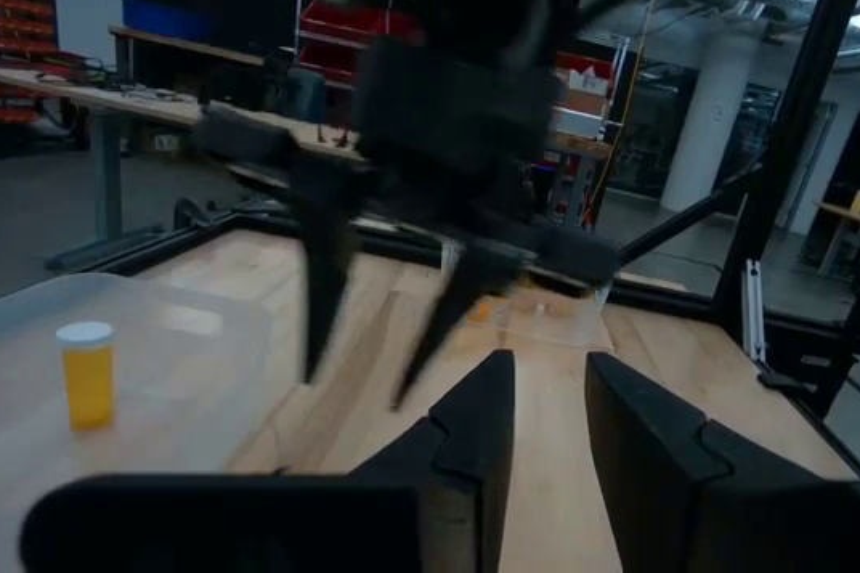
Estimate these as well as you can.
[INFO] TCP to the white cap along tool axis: 18.1 cm
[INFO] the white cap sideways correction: 26.5 cm left
